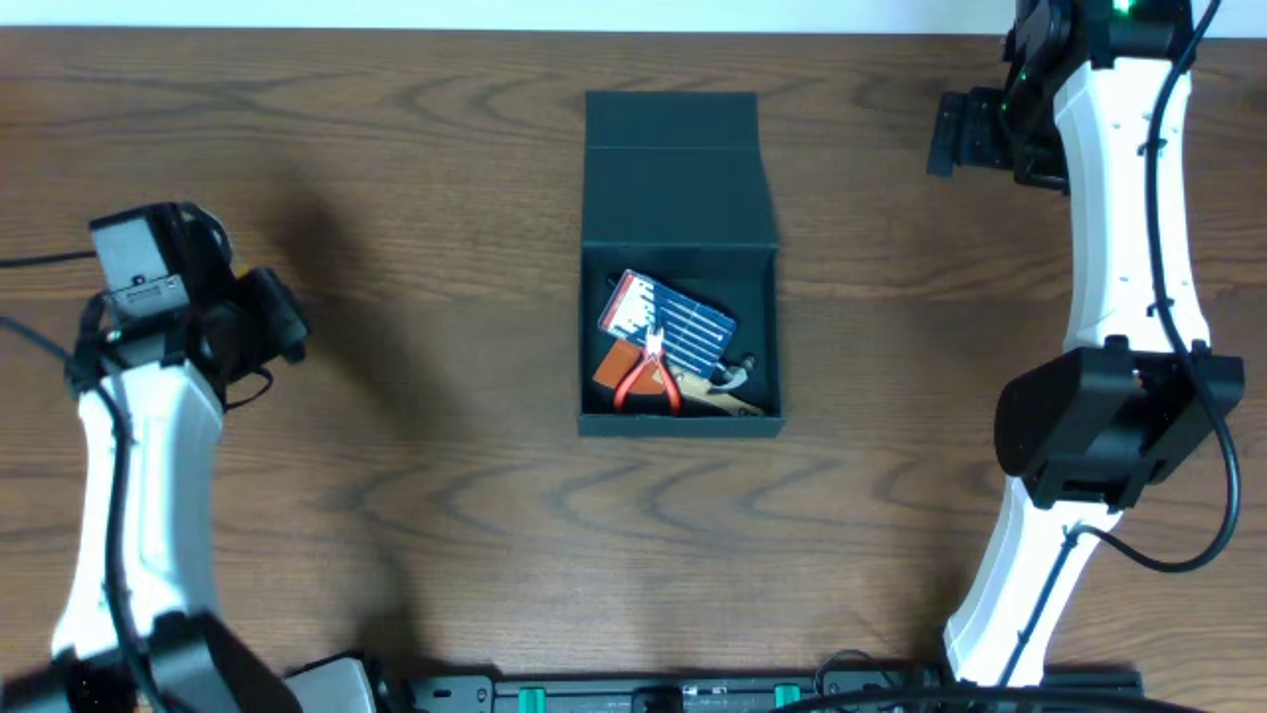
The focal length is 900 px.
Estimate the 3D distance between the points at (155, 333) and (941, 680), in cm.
61.5
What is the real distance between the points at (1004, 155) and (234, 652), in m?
0.64
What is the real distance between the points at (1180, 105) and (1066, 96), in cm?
6.3
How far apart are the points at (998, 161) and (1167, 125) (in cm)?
19.6
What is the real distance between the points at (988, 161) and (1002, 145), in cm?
1.8
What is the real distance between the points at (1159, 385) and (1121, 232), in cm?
10.8
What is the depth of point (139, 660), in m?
0.42
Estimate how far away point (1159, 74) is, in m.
0.53
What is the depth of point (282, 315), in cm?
72.0
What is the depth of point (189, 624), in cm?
40.4
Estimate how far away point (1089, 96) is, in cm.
53.6
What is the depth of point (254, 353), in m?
0.70
